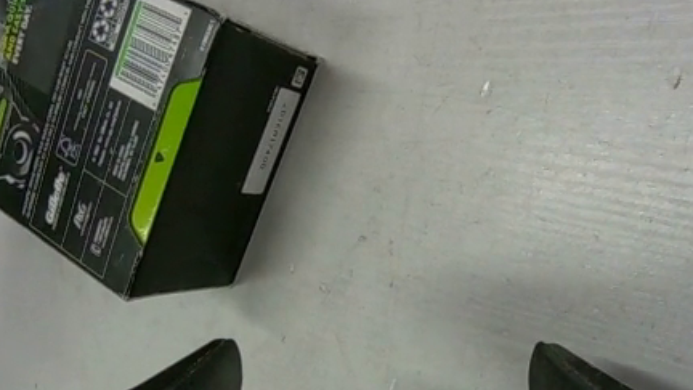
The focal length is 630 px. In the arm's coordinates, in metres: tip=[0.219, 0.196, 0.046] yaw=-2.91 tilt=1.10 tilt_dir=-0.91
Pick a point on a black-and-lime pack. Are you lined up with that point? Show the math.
Black-and-lime pack: at (111, 111)
Spot straight below the gripper: (473, 339)
Gap right in the image ≈ -0.099 m
Gap up in the image ≈ 0.073 m
Image right, in the arm's axes = (cos(yaw), sin(yaw)) = (cos(-2.91), sin(-2.91)) = (-0.973, -0.230)
Image up, in the arm's axes = (-sin(yaw), cos(yaw)) = (0.230, -0.973)
Move = gap right × image right + gap up × image up = -0.099 × (-0.973, -0.230) + 0.073 × (0.230, -0.973) = (0.113, -0.048) m
Goal = tip + move = (0.219, 0.196) + (0.113, -0.048) = (0.332, 0.148) m
Length of the move = √(0.113² + (-0.048)²) = 0.123 m
Lined up (within 0.02 m)? 0.123 ≥ 0.02, so no
